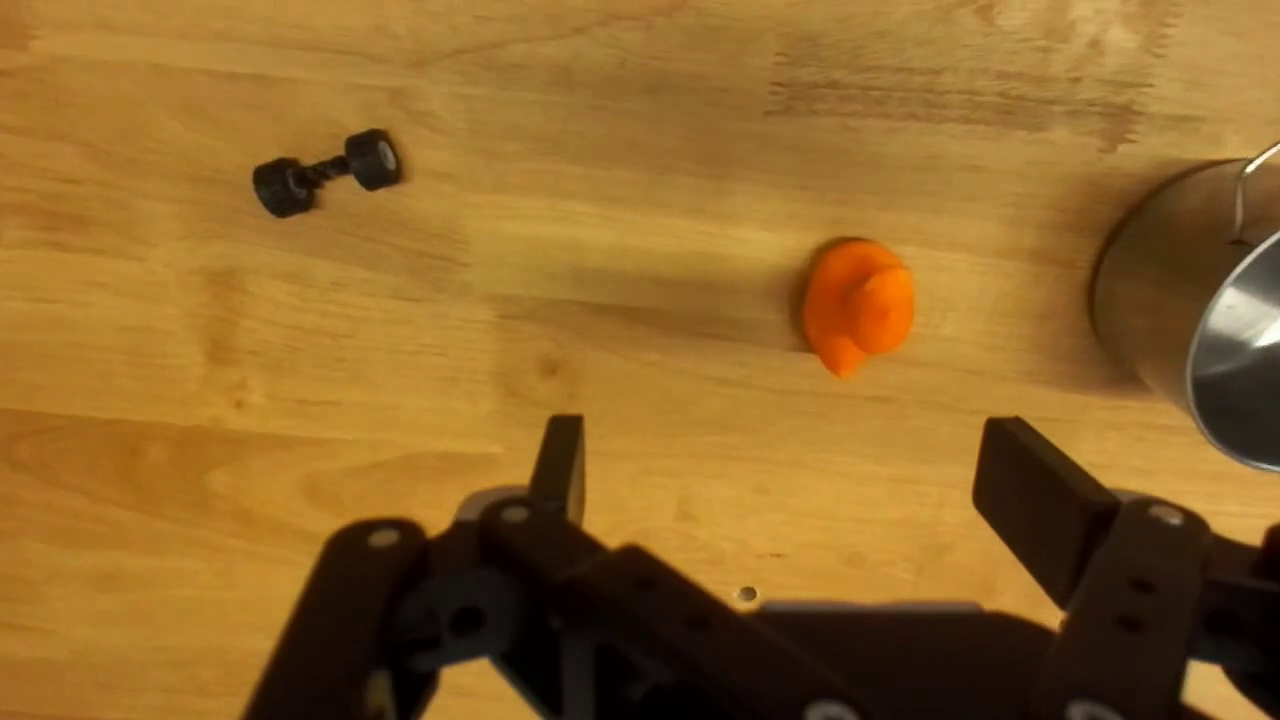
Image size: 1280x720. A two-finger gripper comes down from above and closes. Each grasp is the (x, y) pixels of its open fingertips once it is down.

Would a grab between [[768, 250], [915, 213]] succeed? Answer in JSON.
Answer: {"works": false, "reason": "slips"}

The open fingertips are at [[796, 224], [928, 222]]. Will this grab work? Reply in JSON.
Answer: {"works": false, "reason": "slips"}

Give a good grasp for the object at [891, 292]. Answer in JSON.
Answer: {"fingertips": [[781, 306], [916, 312]]}

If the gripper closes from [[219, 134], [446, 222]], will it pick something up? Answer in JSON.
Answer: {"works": false, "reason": "slips"}

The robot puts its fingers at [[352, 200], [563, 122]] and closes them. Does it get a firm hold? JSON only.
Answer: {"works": false, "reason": "slips"}

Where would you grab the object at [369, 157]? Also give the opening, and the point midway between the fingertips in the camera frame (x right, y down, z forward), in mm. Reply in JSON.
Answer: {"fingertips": [[259, 207], [406, 135]], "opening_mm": 69, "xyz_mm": [-120, -74, 284]}

